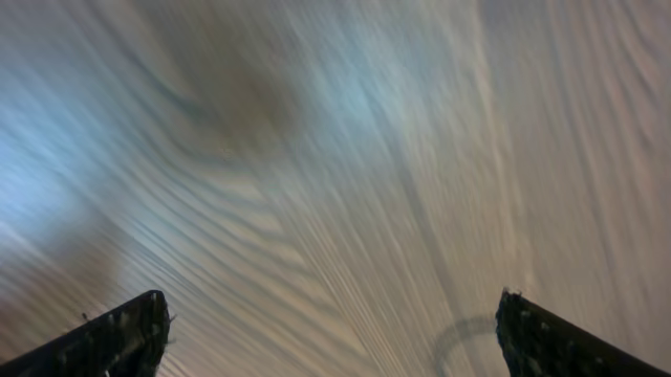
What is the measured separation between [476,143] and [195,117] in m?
0.175

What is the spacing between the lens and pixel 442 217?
0.811ft

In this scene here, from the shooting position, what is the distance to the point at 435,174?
230mm

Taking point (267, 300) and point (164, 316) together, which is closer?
point (164, 316)

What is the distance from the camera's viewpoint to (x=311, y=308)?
25.5 cm

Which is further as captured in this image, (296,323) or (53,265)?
(296,323)

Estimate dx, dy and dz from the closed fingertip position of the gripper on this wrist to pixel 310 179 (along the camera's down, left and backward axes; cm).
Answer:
(-4.0, 1.5, -11.5)

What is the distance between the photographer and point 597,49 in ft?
0.718

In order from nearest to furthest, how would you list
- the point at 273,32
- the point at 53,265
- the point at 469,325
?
the point at 273,32, the point at 53,265, the point at 469,325

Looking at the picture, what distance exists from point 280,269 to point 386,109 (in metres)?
0.127

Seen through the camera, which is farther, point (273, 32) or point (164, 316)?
point (273, 32)

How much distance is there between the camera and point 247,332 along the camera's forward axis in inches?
9.87

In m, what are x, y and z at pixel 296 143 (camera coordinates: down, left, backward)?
(-0.027, 0.024, -0.199)

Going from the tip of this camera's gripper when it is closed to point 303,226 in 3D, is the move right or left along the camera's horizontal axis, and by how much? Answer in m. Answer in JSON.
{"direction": "left", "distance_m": 0.021}

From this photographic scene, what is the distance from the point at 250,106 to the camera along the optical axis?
0.184m

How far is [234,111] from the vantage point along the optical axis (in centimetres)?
18.3

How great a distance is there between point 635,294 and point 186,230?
1.432 feet

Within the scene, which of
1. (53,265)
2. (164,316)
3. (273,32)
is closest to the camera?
(164,316)

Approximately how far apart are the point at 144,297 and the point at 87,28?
5.42 inches

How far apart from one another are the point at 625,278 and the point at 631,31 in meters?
0.242

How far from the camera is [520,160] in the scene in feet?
0.794

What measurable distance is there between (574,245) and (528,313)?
10.61 inches

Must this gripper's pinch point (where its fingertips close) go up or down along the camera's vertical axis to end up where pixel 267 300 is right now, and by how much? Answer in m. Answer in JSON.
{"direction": "down", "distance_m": 0.045}

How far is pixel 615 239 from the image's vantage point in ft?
1.002

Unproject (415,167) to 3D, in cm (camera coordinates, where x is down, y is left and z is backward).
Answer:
(-1.5, -5.2, -22.4)

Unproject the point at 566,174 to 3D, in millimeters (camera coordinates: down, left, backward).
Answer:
(-12, -176, -258)

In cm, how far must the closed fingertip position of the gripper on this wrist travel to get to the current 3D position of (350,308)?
17.9
